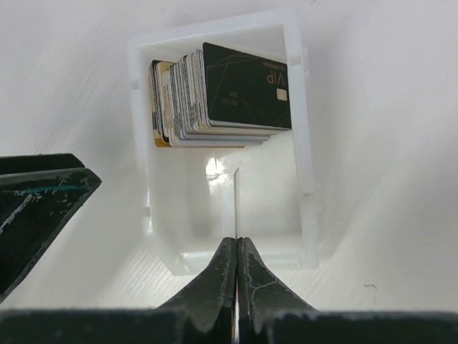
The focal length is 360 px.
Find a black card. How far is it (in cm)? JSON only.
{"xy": [245, 77], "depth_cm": 26.7}
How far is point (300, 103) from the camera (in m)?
0.233
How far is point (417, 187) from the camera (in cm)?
29.5
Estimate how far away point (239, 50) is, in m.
0.261
